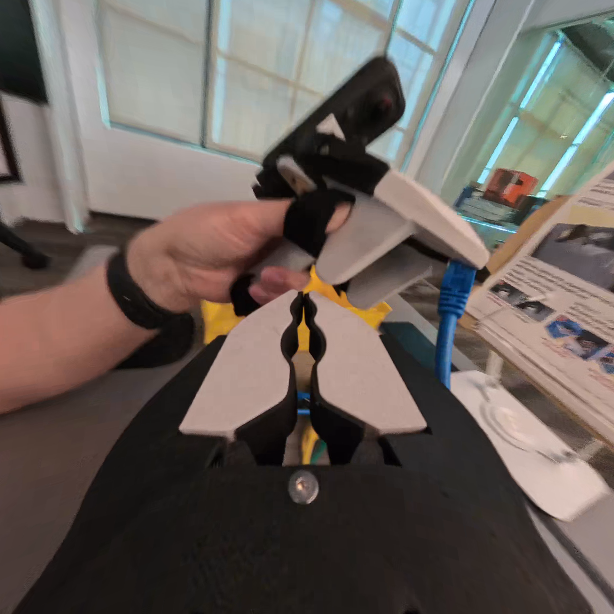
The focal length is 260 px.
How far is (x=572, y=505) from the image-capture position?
13.24 inches

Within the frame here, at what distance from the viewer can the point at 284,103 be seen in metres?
2.39

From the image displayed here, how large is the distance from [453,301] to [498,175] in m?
4.27

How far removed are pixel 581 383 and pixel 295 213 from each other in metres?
0.38

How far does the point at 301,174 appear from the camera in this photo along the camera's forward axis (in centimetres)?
15.1

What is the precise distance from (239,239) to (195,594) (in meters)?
0.14

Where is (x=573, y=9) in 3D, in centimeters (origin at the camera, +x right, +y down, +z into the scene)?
(209.8, -234.2, 202.8)

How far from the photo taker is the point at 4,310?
0.21 metres

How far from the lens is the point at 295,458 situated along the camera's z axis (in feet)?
0.96

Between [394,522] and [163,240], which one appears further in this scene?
[163,240]

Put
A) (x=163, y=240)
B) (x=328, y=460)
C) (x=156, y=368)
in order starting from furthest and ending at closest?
(x=156, y=368) → (x=328, y=460) → (x=163, y=240)

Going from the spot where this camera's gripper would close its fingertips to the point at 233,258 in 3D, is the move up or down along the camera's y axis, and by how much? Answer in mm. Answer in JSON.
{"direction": "up", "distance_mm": 24}

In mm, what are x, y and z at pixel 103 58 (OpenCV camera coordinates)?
(-1470, -1790, 1857)

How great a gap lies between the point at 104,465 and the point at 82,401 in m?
0.31

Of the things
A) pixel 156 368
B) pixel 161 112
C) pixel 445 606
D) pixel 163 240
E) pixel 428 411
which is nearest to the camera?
pixel 445 606

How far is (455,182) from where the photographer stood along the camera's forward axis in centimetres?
311.0

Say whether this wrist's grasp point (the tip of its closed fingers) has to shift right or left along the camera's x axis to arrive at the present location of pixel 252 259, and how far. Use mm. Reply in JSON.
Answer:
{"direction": "left", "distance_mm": 36}

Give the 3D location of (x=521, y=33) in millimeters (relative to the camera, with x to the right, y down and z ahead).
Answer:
(1976, -2521, 2374)

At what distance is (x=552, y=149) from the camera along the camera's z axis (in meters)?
3.85

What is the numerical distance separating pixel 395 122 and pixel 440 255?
12.8 cm

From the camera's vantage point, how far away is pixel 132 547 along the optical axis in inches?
1.68

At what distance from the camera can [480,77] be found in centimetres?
254.1

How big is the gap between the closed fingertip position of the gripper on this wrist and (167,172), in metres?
2.77

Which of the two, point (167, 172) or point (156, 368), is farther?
point (167, 172)

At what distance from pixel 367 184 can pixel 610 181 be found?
43.3 centimetres

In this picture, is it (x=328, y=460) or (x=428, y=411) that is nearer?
(x=428, y=411)

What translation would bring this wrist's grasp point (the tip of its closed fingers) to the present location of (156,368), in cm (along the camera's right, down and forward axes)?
(-19.8, 8.8, 19.6)
